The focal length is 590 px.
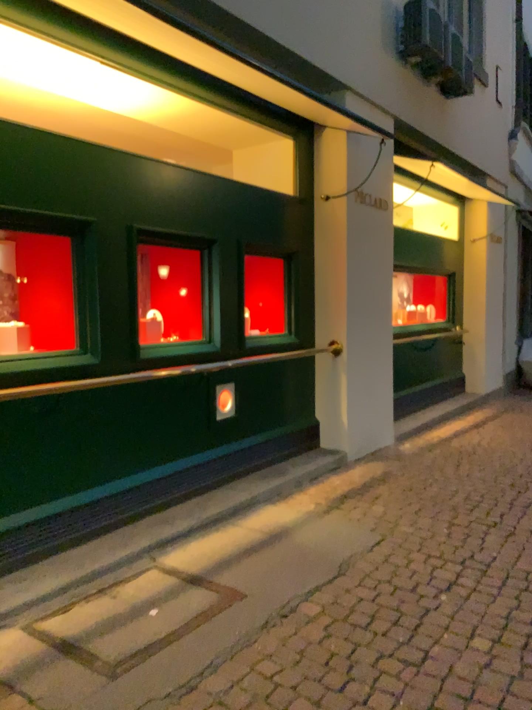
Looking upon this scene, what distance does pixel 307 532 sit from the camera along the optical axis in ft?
11.2

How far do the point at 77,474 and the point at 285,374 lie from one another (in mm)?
2088

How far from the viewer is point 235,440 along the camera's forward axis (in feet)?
14.4

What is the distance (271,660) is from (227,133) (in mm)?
3588

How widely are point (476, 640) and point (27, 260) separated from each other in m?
2.99

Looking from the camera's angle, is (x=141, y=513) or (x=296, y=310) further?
(x=296, y=310)

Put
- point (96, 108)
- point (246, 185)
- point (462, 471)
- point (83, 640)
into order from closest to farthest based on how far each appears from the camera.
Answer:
point (83, 640)
point (96, 108)
point (246, 185)
point (462, 471)

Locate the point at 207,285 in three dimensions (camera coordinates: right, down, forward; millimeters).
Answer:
(-398, -429, 4145)

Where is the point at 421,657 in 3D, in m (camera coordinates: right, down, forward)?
(0.60, 1.20, 2.30)

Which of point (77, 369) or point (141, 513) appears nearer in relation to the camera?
point (77, 369)

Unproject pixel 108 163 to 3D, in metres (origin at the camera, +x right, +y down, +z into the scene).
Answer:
(-0.87, -1.02, 3.29)

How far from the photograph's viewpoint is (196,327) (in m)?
4.11

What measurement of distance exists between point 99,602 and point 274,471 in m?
2.07

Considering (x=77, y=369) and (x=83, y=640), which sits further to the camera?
(x=77, y=369)

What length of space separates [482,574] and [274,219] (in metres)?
2.93

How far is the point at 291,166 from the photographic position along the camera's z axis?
4.82m

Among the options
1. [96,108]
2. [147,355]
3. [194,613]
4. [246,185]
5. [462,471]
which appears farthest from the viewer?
[462,471]

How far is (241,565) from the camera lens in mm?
2973

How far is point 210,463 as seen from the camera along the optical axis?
161 inches

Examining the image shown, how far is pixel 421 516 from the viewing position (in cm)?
377

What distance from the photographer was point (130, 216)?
3.44 m

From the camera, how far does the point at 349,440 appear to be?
4.89 meters

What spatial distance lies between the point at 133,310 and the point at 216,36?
1.52 meters
